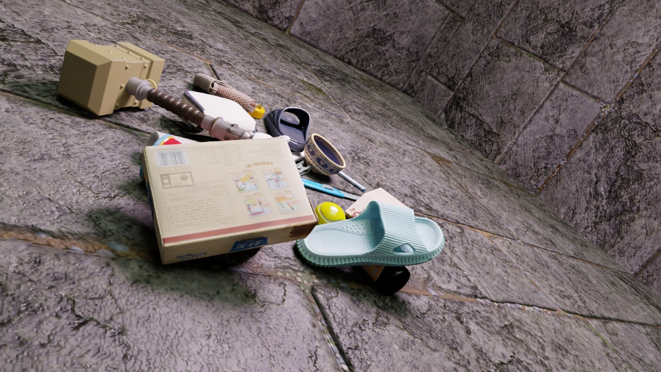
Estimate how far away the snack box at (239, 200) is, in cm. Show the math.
Opposite edges: (151, 210), (302, 184)
Real size ≈ 21.3 cm
Size in pixels = √((302 - 151)² + (210 - 184)²) = 153 px
Focal length ≈ 470 px
Depth = focal length · real size / size in pixels = 470 · 21.3 / 153 = 65.4 cm
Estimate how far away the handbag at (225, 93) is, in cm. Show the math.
Opposite edges: (194, 77), (256, 106)
Real size ≈ 17.3 cm
Size in pixels = √((256 - 194)² + (106 - 77)²) = 68 px
Depth = focal length · real size / size in pixels = 470 · 17.3 / 68 = 119.6 cm
